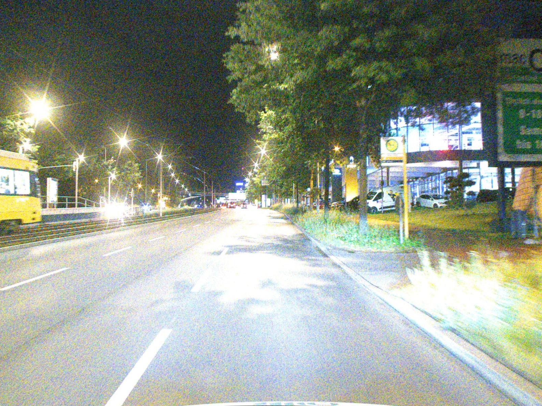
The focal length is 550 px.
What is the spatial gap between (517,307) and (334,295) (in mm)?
3883

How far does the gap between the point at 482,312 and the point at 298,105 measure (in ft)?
46.9

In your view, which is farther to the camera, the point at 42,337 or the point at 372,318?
the point at 372,318

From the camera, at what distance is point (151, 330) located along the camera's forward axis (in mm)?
6557

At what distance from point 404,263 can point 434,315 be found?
22.2 ft

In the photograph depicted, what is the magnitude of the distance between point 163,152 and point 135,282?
48.1m

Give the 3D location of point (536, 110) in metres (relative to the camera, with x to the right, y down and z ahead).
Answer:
(10.52, -3.50, 21.68)

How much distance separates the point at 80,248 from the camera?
17823 millimetres

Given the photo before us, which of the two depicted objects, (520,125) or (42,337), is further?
(520,125)

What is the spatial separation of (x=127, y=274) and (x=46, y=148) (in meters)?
63.1

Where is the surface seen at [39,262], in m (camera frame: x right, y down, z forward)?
(-5.78, 1.42, 13.62)

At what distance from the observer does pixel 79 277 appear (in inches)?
438

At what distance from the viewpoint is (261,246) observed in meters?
19.9

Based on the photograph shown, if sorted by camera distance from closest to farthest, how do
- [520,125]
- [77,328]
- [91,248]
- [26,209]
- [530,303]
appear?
[530,303] → [77,328] → [91,248] → [520,125] → [26,209]

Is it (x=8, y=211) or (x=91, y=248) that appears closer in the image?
(x=91, y=248)

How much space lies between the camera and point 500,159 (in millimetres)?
21373

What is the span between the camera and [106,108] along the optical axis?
31682 millimetres

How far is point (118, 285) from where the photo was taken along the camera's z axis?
10.2 metres

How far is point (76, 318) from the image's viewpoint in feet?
23.6

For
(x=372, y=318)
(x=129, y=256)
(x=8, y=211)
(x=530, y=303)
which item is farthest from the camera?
(x=8, y=211)

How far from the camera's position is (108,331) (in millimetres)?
6613

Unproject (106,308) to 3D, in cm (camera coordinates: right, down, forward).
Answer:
(-240, 147, 796)

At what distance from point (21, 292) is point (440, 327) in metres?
6.86
